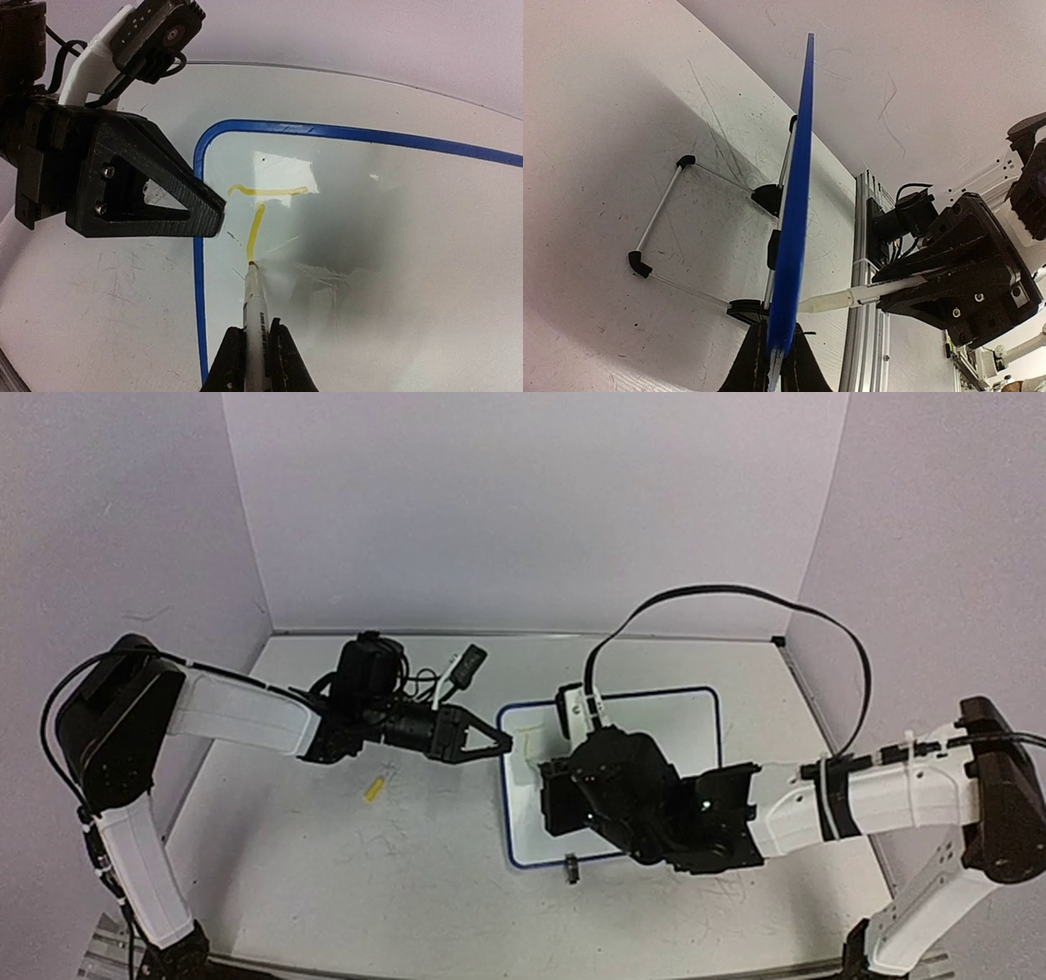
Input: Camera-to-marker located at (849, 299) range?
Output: approx. 12.2cm
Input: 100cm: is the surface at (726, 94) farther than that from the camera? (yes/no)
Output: no
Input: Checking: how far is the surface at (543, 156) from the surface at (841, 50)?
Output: approx. 57.6cm
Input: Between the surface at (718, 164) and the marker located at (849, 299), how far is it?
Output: approx. 27.2cm
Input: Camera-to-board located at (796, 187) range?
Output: approx. 7.5cm
